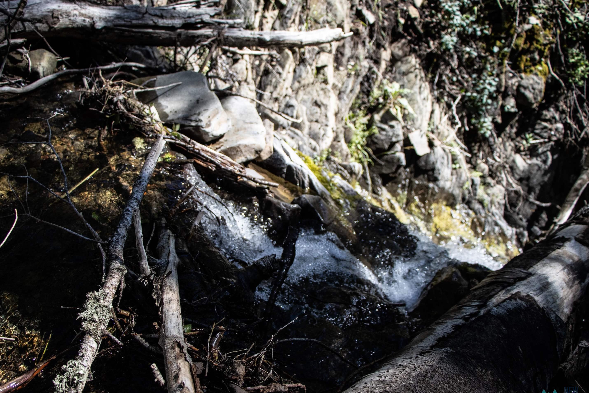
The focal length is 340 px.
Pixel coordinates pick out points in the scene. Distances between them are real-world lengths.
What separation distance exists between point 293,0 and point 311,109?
1736 millimetres

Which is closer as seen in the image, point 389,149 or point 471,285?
point 471,285

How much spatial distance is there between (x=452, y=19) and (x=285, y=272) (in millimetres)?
6947

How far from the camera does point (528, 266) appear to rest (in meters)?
2.49

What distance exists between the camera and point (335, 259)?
3321 mm

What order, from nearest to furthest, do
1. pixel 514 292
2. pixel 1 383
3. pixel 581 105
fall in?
pixel 1 383 < pixel 514 292 < pixel 581 105

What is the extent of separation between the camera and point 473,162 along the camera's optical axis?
7581 mm

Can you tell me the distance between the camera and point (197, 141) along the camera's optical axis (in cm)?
356

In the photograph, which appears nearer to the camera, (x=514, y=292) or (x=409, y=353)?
(x=409, y=353)

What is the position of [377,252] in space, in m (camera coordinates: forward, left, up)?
(3.94, -0.94, -0.64)

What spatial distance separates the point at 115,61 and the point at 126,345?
139 inches

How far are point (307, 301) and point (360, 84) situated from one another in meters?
5.06

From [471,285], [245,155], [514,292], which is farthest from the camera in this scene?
[245,155]

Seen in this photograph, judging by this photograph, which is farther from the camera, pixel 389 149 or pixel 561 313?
pixel 389 149

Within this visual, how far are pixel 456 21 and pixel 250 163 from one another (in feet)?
18.8

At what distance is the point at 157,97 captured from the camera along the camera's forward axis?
3527mm

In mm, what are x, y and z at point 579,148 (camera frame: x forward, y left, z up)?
(7912, -6445, 1074)

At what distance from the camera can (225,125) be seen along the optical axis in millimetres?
3667

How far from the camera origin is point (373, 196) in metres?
6.04

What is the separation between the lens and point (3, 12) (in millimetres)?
3022

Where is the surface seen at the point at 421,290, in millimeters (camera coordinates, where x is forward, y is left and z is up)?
(3511, -1288, -952)

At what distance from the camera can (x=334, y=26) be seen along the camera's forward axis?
5.93m

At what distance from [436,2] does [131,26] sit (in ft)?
20.3
